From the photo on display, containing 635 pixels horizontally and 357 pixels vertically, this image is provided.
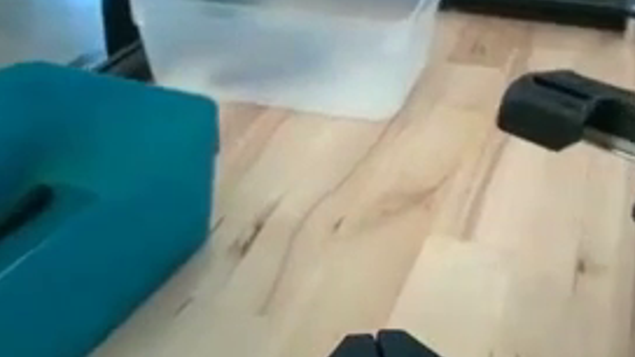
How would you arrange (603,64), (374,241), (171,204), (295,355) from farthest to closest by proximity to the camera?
(603,64)
(374,241)
(171,204)
(295,355)

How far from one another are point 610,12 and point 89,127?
0.422 m

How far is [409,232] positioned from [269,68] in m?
0.158

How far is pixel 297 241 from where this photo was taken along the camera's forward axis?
36.6cm

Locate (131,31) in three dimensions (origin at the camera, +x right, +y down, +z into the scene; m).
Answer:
(-0.146, -0.115, 0.603)

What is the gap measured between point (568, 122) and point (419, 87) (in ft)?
0.792

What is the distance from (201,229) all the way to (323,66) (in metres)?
0.152

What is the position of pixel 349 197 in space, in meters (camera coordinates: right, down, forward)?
(0.016, 0.010, 0.400)

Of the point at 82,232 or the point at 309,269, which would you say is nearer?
the point at 82,232

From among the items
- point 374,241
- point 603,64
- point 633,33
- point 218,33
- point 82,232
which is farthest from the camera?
point 633,33

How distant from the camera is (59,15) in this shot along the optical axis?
112.94 inches

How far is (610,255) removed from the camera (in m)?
0.357

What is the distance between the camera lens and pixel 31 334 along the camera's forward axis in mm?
261

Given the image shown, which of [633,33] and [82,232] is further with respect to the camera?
[633,33]

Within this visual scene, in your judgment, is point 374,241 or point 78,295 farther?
point 374,241

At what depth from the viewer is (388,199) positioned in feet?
1.306

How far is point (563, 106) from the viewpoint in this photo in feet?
0.933

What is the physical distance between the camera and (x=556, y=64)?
550 millimetres

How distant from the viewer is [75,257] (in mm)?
277

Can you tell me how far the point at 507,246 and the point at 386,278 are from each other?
2.58 inches

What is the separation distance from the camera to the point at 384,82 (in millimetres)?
460

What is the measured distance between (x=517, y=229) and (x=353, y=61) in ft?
0.479

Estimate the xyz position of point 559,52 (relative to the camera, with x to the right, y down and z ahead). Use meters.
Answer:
(0.179, -0.093, 0.572)
